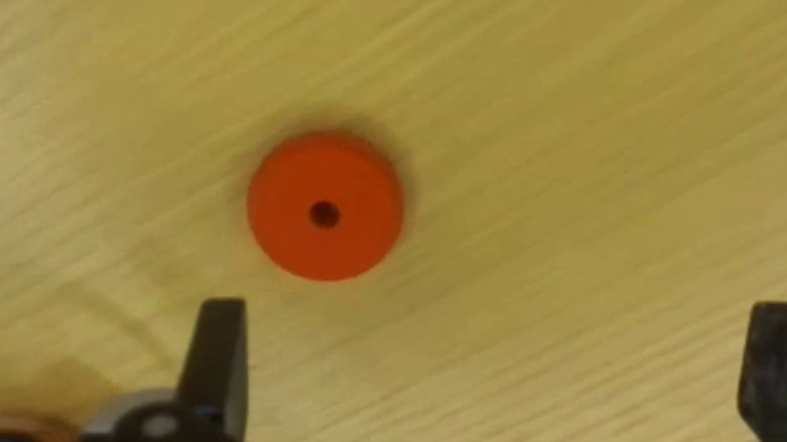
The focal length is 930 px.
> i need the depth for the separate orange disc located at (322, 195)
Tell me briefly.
The depth of the separate orange disc located at (322, 195) is 21.7 centimetres.
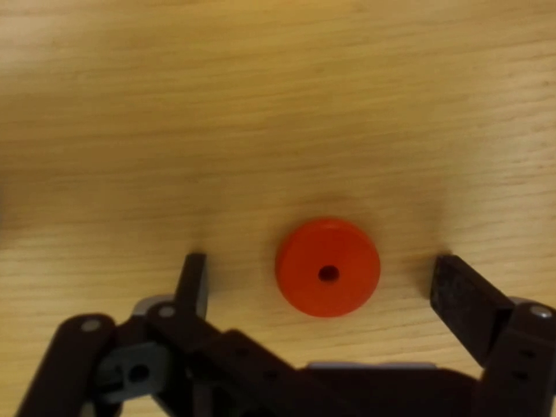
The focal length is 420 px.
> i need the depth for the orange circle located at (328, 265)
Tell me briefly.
The depth of the orange circle located at (328, 265) is 15.1 centimetres.
